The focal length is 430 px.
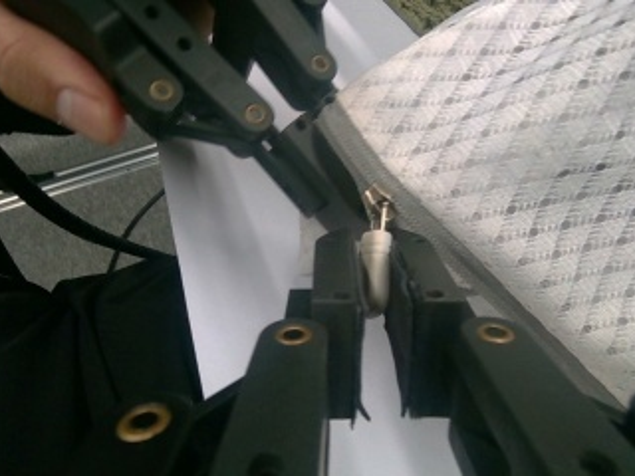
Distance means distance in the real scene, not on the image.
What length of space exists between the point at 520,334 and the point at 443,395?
0.74 inches

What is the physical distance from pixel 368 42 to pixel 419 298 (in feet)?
0.739

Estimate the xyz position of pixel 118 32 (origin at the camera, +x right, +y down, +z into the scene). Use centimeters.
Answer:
(-4.9, -5.0, 10.6)

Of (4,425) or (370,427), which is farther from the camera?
(4,425)

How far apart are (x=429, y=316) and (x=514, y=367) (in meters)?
0.018

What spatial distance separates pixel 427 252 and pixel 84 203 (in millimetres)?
1223

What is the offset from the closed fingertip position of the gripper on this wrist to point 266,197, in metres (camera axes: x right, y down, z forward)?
(-0.036, -0.025, 0.086)

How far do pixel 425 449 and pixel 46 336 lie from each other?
218 millimetres

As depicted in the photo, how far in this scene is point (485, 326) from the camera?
0.070 metres

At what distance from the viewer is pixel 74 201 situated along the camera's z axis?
1144 millimetres

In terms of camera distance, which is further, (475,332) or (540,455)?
(475,332)

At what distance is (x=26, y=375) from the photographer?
224 millimetres

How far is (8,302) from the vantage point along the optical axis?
10.23 inches

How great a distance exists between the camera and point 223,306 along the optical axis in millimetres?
168

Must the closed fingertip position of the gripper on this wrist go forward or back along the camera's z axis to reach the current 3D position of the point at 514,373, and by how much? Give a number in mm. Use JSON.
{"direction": "back", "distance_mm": 54}

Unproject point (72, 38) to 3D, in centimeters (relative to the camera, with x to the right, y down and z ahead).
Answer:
(-6.2, -5.1, 11.1)

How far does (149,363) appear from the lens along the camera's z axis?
246 mm

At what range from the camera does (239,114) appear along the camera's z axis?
0.379 ft

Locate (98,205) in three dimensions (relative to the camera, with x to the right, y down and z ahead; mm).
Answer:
(-564, -84, 1130)

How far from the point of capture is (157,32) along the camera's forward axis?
10.8cm

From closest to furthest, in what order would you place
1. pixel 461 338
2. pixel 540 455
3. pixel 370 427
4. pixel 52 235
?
1. pixel 540 455
2. pixel 461 338
3. pixel 370 427
4. pixel 52 235

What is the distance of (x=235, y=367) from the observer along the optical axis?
15.3cm

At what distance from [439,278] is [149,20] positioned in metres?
0.093

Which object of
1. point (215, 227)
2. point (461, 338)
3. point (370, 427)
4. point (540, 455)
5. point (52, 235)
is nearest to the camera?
point (540, 455)

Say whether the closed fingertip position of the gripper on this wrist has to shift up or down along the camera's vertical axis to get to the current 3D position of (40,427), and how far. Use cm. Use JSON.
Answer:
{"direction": "down", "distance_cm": 8.5}

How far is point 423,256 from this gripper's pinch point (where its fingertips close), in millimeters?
24
